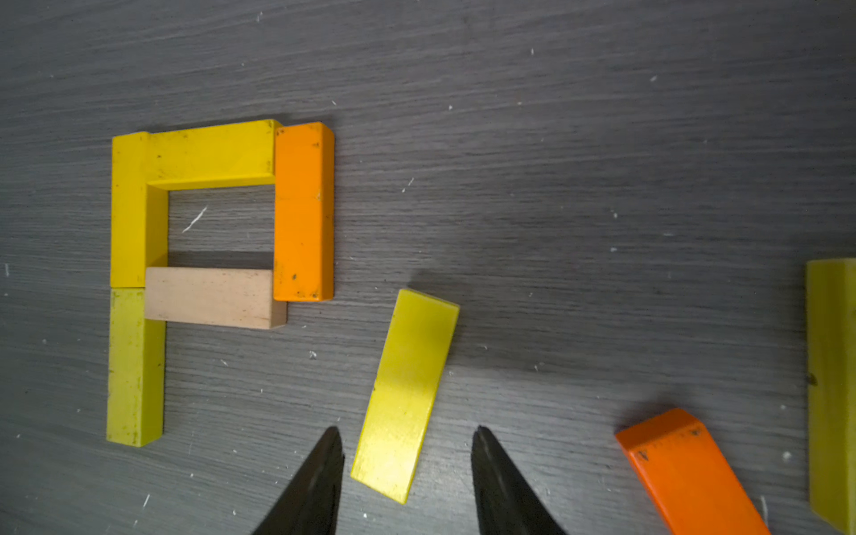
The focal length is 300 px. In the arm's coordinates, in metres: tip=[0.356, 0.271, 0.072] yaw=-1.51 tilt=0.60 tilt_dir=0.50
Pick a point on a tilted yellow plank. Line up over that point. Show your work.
Tilted yellow plank: at (407, 393)
Spot straight below the gripper: (447, 387)
Offset right in the picture ≈ -0.016 m
Offset up in the picture ≈ 0.000 m
Picture right, in the arm's axes = (cos(yaw), sin(yaw)) = (cos(-1.51), sin(-1.51)) = (0.061, -0.998)
Picture up, in the arm's axes = (-sin(yaw), cos(yaw)) = (0.998, 0.061)
Move = offset right × picture right + offset up × picture up = -0.016 × (0.061, -0.998) + 0.000 × (0.998, 0.061) = (-0.001, 0.016) m
Goal = tip + move = (0.356, 0.271) + (-0.001, 0.016) = (0.355, 0.287) m
Length of the move = √((-0.001)² + 0.016²) = 0.016 m
Lined up already (within 0.02 m)? 0.016 < 0.02, so yes
